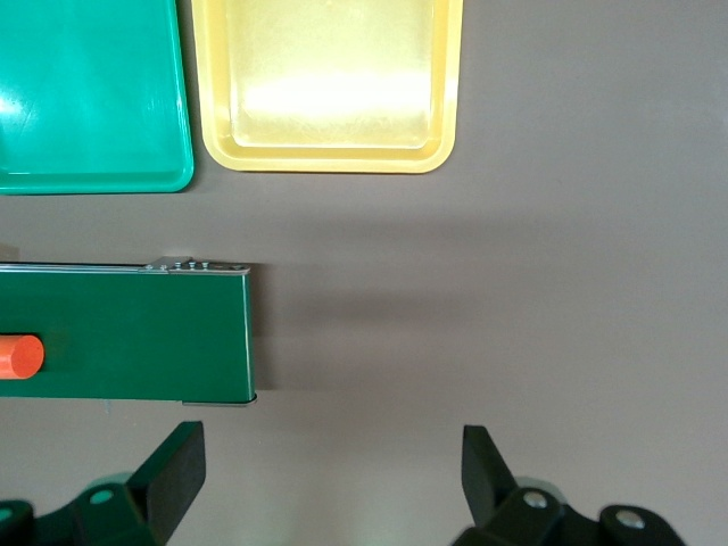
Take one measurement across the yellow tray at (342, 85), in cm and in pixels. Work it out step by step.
Real size ≈ 26.4 cm
Edges: (199, 86), (456, 86)
Apparent size = 456 - 199 = 257 px
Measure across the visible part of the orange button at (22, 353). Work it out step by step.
Real size ≈ 4.4 cm
Edges: (22, 336), (22, 378)
Apparent size = 378 - 336 = 42 px
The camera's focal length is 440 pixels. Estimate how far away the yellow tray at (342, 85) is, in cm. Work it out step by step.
Depth = focal length · real size / apparent size = 440 · 26.4 / 257 = 45.2 cm
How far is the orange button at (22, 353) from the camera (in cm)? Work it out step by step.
Depth = focal length · real size / apparent size = 440 · 4.4 / 42 = 46.1 cm
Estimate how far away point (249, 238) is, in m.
0.516
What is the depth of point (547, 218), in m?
0.506
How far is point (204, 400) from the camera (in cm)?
49.6
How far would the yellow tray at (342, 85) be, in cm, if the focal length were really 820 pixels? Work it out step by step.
Depth = focal length · real size / apparent size = 820 · 26.4 / 257 = 84.2 cm
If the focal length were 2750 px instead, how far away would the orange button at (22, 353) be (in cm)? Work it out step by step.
Depth = focal length · real size / apparent size = 2750 · 4.4 / 42 = 288.1 cm
